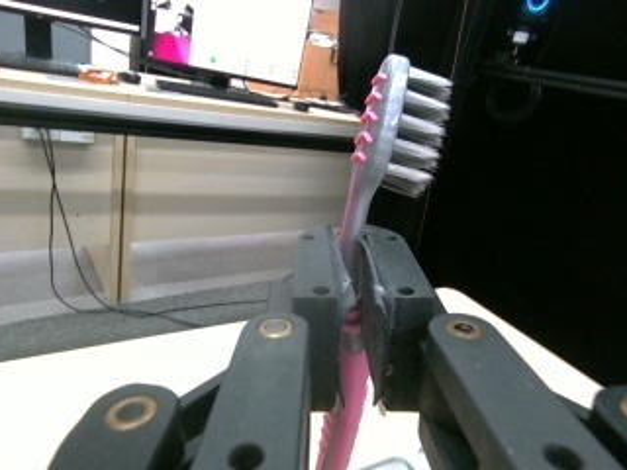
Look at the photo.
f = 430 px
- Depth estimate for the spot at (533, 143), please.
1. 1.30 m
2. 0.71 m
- 1
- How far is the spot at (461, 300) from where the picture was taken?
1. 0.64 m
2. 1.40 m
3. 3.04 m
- 1
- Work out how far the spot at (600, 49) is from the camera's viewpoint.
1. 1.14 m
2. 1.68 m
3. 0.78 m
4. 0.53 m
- 1
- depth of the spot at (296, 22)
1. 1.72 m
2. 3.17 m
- 1
